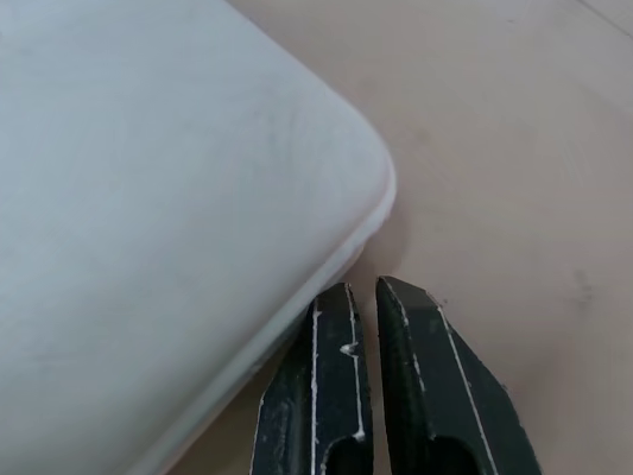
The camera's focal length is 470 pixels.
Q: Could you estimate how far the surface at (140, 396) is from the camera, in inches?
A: Approximately 2.8 in.
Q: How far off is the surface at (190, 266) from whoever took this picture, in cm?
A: Estimated at 7.9 cm.
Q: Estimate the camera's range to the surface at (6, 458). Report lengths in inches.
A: About 2.6 in.
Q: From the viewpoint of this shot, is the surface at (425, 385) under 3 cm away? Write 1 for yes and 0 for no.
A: 0
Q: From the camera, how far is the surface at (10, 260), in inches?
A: 3.0 in, roughly.
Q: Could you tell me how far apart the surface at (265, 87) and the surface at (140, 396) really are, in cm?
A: I get 6.5 cm.
